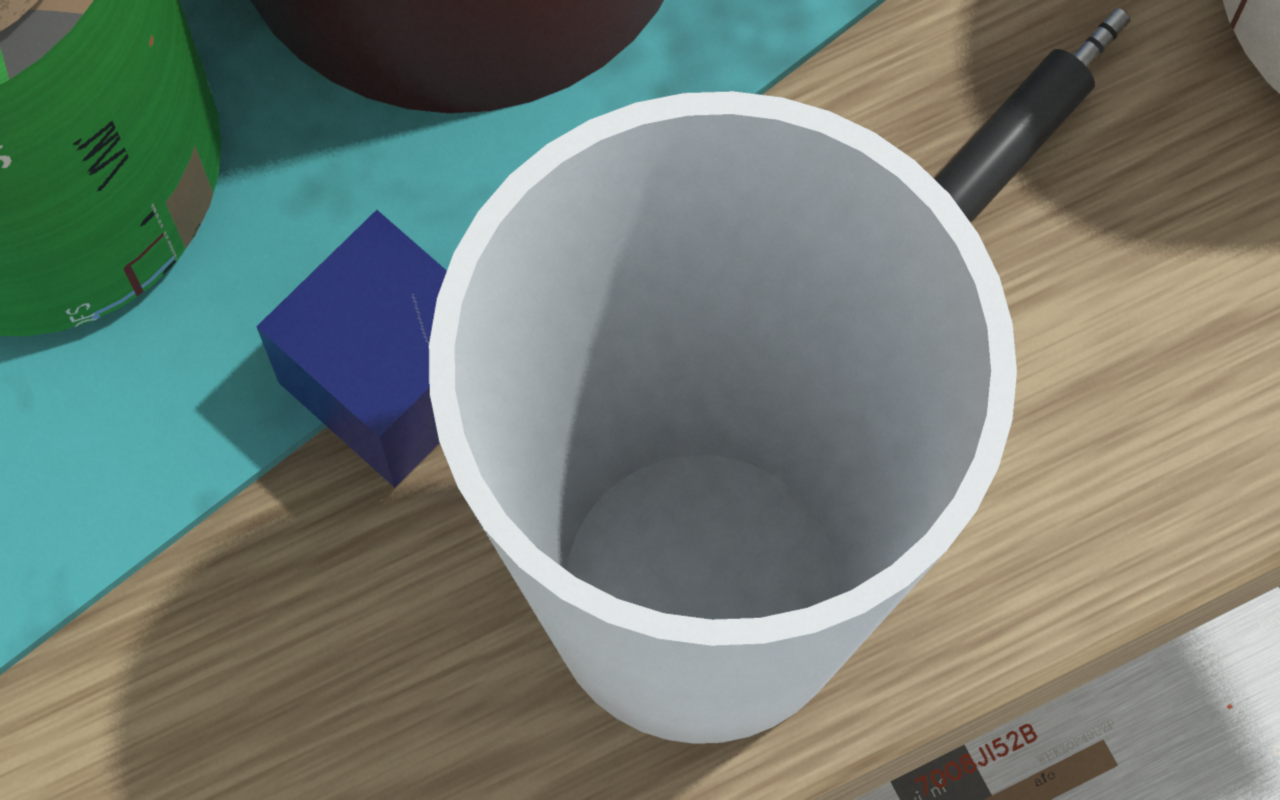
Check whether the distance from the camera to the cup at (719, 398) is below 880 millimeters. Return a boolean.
True
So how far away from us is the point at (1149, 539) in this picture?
About 415 millimeters.
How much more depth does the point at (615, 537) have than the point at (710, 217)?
About 68 millimeters.
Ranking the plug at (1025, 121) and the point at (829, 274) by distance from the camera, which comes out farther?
The plug at (1025, 121).
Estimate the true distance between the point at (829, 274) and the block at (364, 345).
About 82 millimeters.
